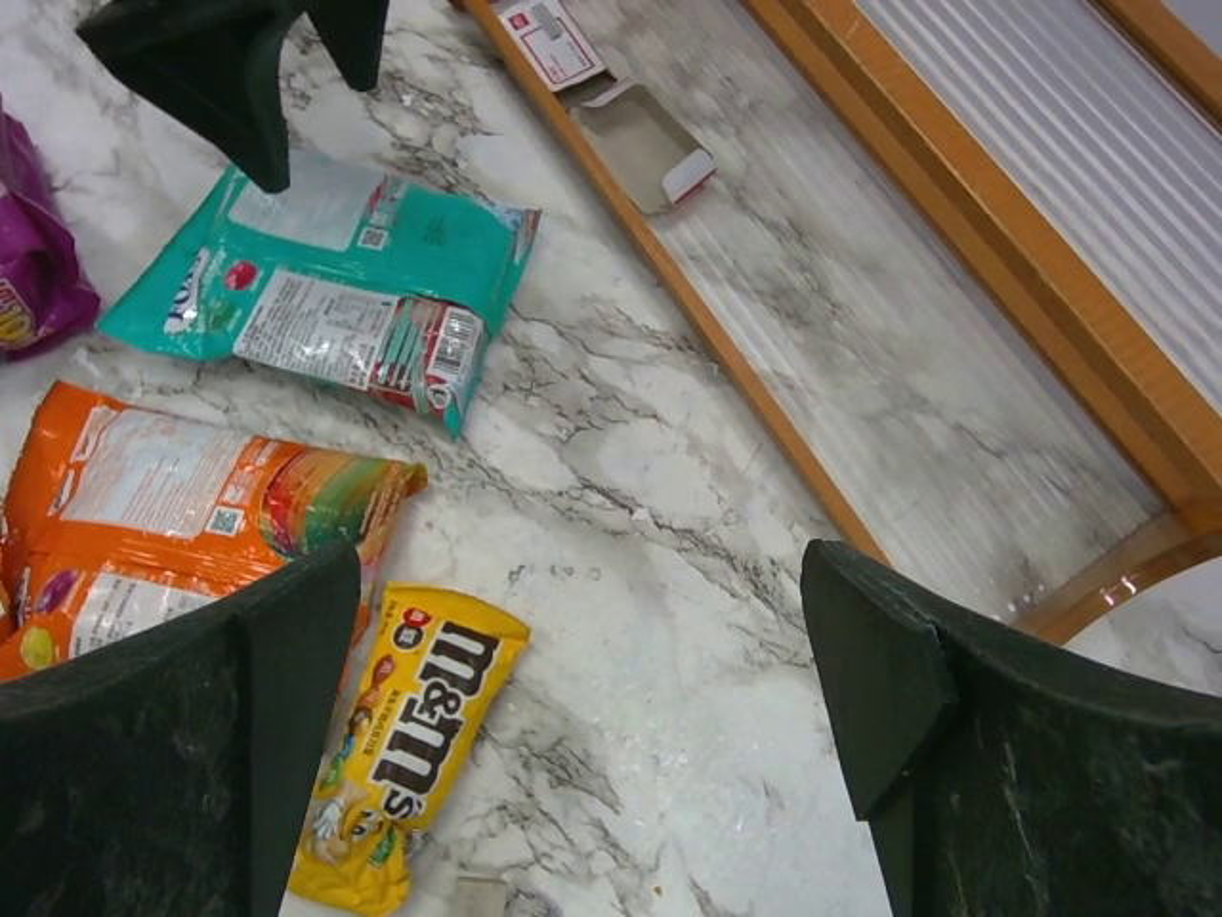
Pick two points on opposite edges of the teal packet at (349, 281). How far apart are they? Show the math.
Real size ≈ 16.1 cm
Opposite edges: (176, 234), (502, 324)
Size in the image = √((502 − 176)² + (324 − 234)²) = 338 px
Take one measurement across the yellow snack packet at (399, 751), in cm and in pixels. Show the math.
Real size ≈ 4.7 cm
Opposite edges: (345, 732), (458, 772)
Size in the image = √((458 − 345)² + (772 − 732)²) = 120 px
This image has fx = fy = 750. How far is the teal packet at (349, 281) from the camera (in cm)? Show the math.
Depth = focal length × real size ÷ size in the image = 750 × 16.1 ÷ 338 = 35.7 cm
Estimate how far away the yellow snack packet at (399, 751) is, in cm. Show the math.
Depth = focal length × real size ÷ size in the image = 750 × 4.7 ÷ 120 = 29.4 cm
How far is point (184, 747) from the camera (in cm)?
8.5
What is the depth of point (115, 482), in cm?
30.5
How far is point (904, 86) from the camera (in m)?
0.264
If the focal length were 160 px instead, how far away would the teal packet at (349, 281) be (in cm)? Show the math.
Depth = focal length × real size ÷ size in the image = 160 × 16.1 ÷ 338 = 7.6 cm
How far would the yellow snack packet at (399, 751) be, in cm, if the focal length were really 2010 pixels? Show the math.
Depth = focal length × real size ÷ size in the image = 2010 × 4.7 ÷ 120 = 78.7 cm
